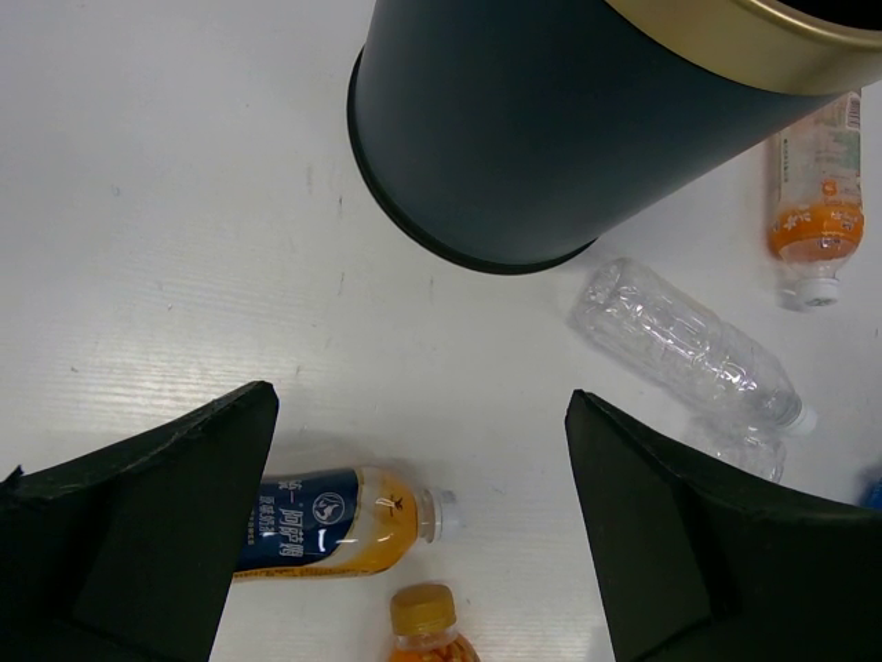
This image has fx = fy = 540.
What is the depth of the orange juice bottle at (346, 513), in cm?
29.3
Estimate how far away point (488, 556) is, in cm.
37.5
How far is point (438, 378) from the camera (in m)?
0.38
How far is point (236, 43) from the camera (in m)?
0.37
